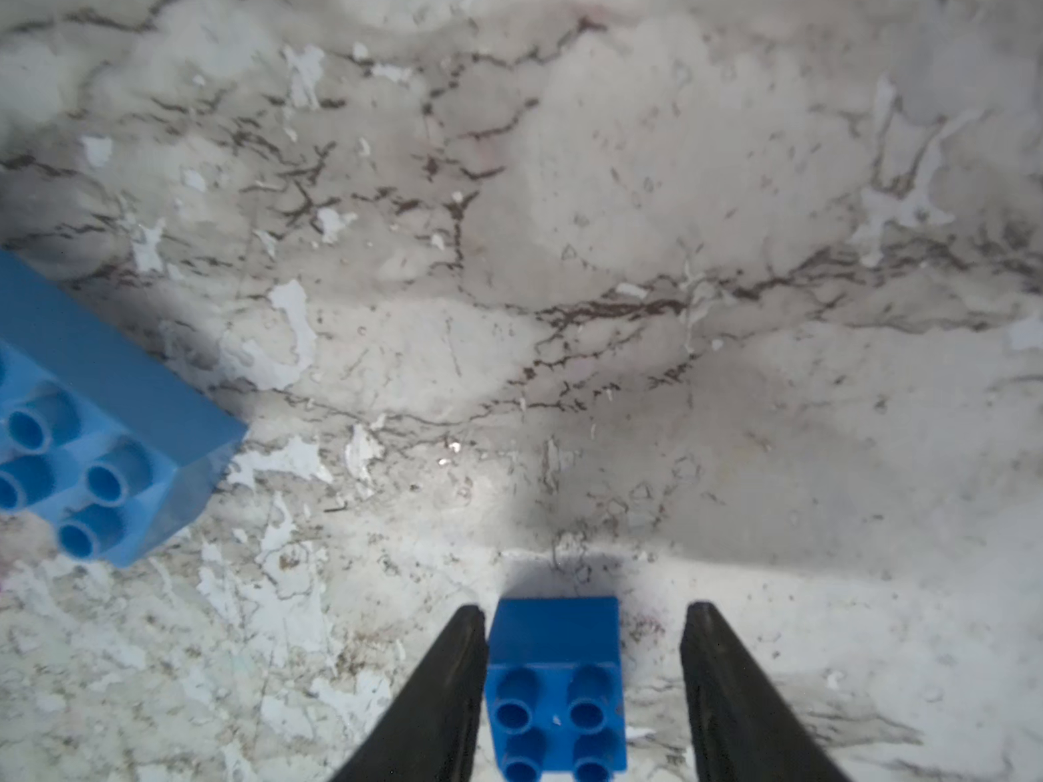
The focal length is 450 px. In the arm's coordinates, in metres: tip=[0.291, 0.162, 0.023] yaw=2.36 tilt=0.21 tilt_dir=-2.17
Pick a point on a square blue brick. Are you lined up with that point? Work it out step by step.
Square blue brick: at (557, 674)
Going straight down, the gripper lands at: (579, 571)
Offset right in the picture ≈ -0.004 m
Offset up in the picture ≈ -0.011 m
Picture right, in the arm's axes = (cos(yaw), sin(yaw)) = (cos(2.36), sin(2.36)) = (-0.710, 0.704)
Picture up, in the arm's axes = (-sin(yaw), cos(yaw)) = (-0.704, -0.710)
Move = offset right × picture right + offset up × picture up = -0.004 × (-0.710, 0.704) + (-0.011) × (-0.704, -0.710) = (0.011, 0.005) m
New position = tip + move = (0.291, 0.162) + (0.011, 0.005) = (0.302, 0.167) m
Distance to move = √(0.011² + 0.005²) = 0.012 m
Lined up (within 0.02 m)? 0.012 < 0.02, so yes
